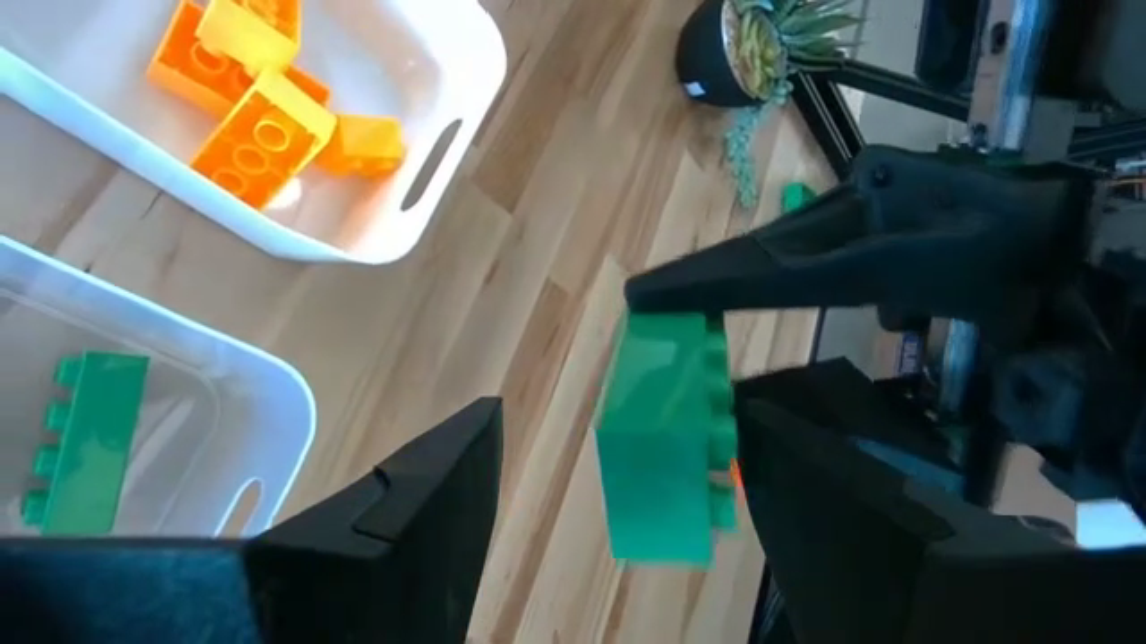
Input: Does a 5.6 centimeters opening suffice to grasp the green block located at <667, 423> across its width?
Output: Yes
